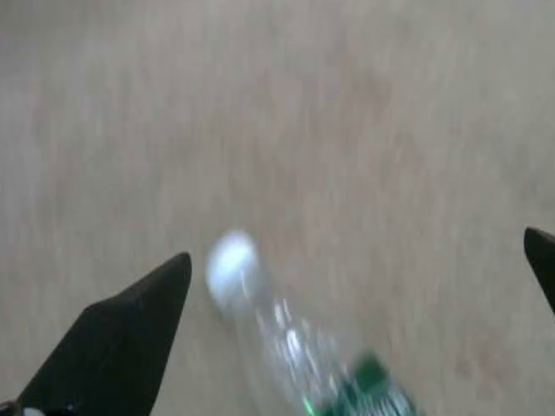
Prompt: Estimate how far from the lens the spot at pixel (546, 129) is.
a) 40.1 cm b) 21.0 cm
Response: a)

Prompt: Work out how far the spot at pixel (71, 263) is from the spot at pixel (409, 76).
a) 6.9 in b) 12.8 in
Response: b)

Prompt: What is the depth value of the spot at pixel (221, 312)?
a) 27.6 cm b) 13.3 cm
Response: a)

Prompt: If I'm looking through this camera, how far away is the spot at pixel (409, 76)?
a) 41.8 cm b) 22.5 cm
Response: a)

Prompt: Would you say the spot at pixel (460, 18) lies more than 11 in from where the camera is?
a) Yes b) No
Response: a)

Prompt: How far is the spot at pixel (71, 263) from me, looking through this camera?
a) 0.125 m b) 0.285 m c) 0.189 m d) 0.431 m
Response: b)

